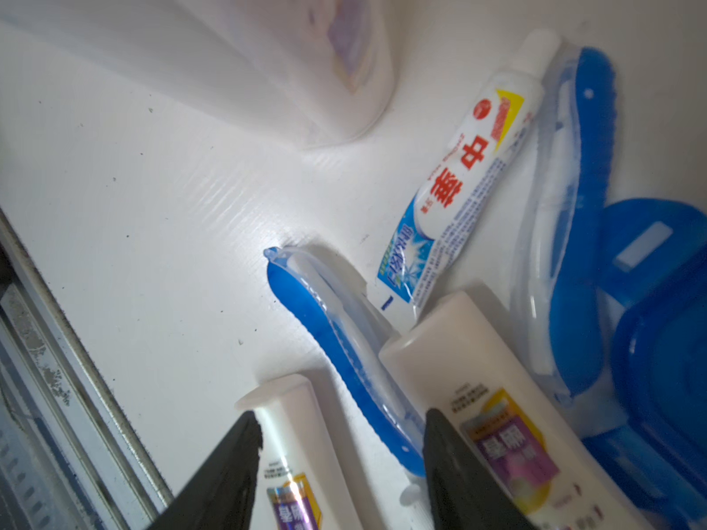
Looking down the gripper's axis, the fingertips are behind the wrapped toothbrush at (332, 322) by 1.5 in.
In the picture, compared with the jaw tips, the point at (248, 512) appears lower.
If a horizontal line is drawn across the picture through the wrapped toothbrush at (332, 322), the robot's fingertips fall below it.
